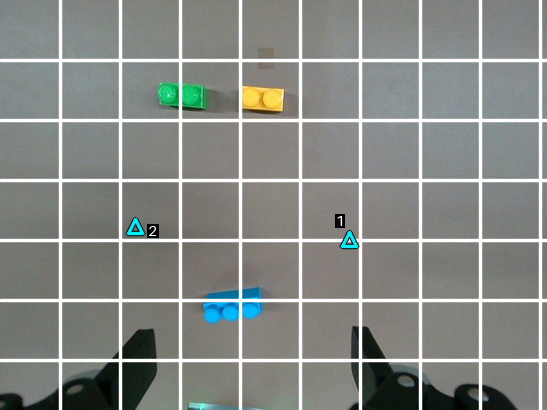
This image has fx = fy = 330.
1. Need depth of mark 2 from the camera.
Along the camera's viewing axis, mark 2 is 56.2 cm out.
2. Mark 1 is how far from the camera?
The estimated depth of mark 1 from the camera is 56.7 cm.
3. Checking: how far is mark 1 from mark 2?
distance from mark 1 to mark 2 is roughly 36.5 cm
